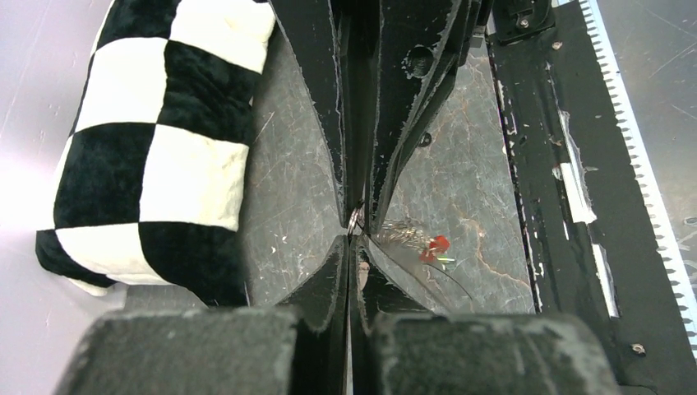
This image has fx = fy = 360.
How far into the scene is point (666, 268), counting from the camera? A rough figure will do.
The camera sees point (666, 268) at a depth of 332 mm.
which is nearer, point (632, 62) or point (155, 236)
Out of point (632, 62) and point (155, 236), closest to the camera is point (632, 62).
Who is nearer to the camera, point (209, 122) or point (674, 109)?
Between point (209, 122) and point (674, 109), the one closer to the camera is point (674, 109).
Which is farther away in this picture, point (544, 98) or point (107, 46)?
Comparing point (107, 46) and point (544, 98), the more distant object is point (107, 46).
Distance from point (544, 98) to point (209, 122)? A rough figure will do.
The segment joining point (209, 122) and point (544, 98) has a length of 476 mm.
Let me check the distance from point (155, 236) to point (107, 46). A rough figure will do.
Taking depth into account, point (155, 236) and point (107, 46) are 342 mm apart.
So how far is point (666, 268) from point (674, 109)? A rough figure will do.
The Euclidean distance from point (666, 268) to point (674, 109) measures 167 mm.
